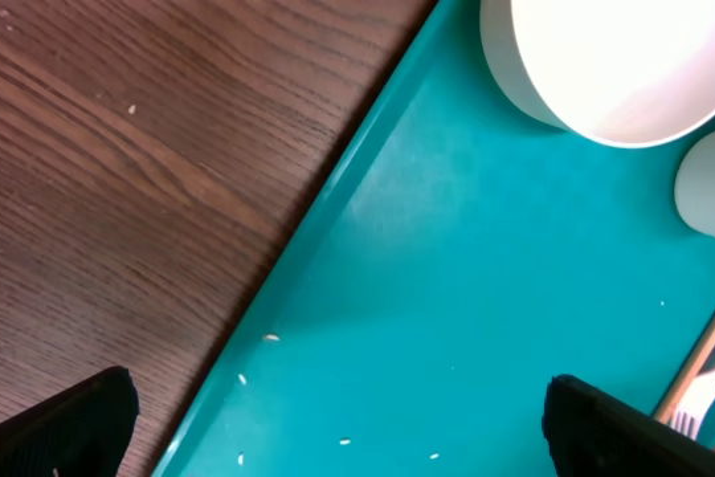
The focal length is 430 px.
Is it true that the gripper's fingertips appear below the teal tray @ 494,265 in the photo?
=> yes
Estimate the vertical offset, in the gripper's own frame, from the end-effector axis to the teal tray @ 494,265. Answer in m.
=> down: 0.040 m
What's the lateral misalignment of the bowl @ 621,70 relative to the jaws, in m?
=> right: 0.136 m
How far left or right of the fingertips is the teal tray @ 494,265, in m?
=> right: 0.081 m
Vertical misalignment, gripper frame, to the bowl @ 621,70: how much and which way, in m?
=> up: 0.055 m
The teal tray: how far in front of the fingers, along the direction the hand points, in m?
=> 0.127 m
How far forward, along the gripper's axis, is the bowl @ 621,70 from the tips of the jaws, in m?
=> 0.151 m
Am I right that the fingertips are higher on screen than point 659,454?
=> yes
